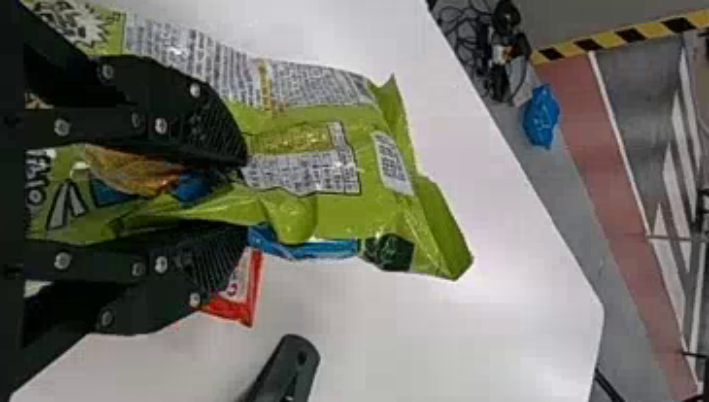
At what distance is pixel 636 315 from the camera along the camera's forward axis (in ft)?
12.88

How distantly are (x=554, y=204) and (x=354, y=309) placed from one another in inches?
95.71

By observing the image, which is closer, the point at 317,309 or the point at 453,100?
the point at 317,309

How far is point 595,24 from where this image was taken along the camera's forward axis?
1901mm

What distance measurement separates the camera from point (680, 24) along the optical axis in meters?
1.71

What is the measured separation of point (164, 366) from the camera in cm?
30.5

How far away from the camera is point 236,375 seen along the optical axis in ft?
1.12

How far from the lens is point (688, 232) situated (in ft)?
19.18

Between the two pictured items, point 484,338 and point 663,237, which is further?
point 663,237

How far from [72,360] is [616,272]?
4.05 meters

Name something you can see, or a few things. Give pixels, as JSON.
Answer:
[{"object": "green bag", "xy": [321, 144]}]

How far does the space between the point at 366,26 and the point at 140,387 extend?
1.222 ft

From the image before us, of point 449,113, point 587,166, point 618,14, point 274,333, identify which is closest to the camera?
point 274,333

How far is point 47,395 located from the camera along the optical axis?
260 millimetres

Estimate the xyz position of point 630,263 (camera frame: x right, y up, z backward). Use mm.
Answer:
(2644, -599, -3884)

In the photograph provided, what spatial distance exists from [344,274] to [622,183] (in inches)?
159.80

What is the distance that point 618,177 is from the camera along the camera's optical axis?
3.60 metres

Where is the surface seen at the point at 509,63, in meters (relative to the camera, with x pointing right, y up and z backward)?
(0.757, 0.672, -1.996)
